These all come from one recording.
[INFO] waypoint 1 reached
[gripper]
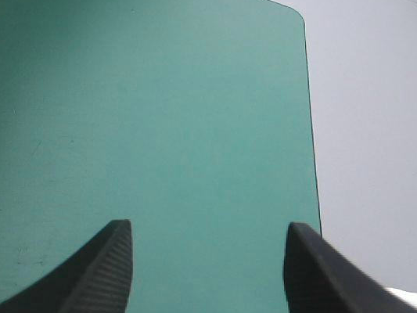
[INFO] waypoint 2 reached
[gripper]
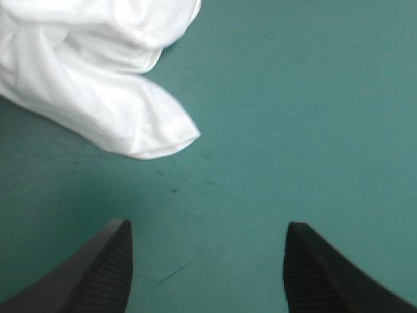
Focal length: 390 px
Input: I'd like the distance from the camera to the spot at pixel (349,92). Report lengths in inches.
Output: 15 inches
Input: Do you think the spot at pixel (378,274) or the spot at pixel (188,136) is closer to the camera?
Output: The spot at pixel (188,136)
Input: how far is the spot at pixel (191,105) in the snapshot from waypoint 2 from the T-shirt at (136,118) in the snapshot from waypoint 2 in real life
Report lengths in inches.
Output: 2 inches
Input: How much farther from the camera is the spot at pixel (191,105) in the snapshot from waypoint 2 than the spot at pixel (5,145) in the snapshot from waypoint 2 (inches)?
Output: 2 inches
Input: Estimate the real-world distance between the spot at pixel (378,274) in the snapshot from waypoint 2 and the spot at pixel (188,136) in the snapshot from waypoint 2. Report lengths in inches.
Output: 9 inches
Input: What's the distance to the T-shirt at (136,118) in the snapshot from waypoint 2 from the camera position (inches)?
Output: 12 inches
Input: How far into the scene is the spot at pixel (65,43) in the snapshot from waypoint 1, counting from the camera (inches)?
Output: 20 inches
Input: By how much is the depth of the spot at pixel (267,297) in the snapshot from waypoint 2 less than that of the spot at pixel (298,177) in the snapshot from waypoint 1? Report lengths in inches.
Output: 8 inches
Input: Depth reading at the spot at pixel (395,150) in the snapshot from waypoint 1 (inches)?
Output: 26 inches
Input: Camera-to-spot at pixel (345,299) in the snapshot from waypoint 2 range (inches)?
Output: 3 inches
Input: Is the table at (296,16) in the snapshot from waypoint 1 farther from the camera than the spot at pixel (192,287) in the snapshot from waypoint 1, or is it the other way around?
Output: The table at (296,16) in the snapshot from waypoint 1
